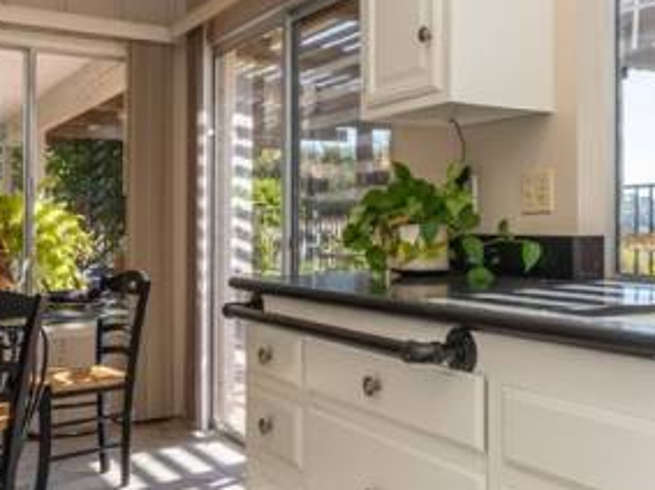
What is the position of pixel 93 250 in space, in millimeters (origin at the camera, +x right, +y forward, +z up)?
(-1242, 4960, -31)

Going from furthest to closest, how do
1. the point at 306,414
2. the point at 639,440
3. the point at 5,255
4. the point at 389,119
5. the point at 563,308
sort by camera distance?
the point at 5,255 → the point at 389,119 → the point at 306,414 → the point at 563,308 → the point at 639,440

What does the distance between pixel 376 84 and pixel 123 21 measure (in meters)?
2.87

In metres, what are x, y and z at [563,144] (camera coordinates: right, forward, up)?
(0.63, 2.24, 0.27)

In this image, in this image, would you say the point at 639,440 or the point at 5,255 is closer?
the point at 639,440

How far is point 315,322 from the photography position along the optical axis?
76.9 inches

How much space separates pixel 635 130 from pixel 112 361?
3.53 metres

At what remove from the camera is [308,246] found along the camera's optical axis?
3840 mm

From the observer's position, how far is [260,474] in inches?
90.8

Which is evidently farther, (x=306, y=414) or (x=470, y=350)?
(x=306, y=414)

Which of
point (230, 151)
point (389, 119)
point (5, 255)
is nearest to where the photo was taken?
point (389, 119)

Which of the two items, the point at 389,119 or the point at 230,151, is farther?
the point at 230,151

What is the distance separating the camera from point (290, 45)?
391 cm

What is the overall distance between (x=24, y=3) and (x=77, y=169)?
893mm

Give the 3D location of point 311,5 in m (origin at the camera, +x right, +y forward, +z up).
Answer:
(-0.05, 3.76, 1.03)

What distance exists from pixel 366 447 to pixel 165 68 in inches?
145

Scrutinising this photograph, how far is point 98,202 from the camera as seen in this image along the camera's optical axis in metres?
4.95

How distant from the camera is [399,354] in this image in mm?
1547

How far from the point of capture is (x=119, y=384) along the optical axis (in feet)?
12.6

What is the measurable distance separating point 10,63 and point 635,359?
171 inches

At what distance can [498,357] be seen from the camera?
1.42 m

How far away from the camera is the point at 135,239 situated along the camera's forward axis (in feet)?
16.2

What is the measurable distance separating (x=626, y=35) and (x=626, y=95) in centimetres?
15
